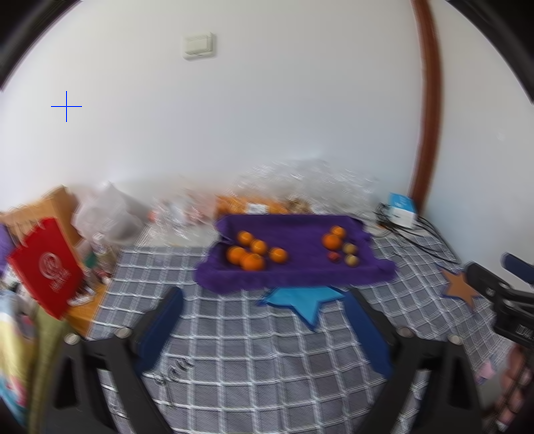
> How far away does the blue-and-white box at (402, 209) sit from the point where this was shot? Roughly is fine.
About 526 millimeters from the camera.
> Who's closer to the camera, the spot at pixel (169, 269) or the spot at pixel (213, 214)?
The spot at pixel (169, 269) is the nearer one.
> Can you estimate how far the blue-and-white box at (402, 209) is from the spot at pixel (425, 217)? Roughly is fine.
I get 237 millimeters.
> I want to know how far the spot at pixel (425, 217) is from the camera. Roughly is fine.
I'd estimate 627 millimeters.
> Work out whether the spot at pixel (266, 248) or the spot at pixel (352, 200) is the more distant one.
The spot at pixel (352, 200) sits farther back.
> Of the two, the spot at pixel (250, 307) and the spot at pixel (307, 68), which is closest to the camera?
It's the spot at pixel (250, 307).
